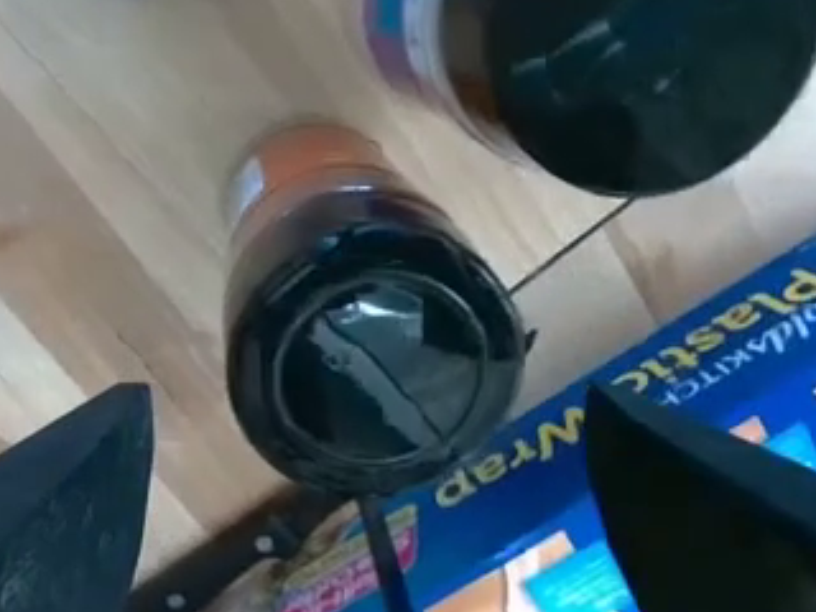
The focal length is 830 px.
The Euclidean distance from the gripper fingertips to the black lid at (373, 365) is 1.2 cm.
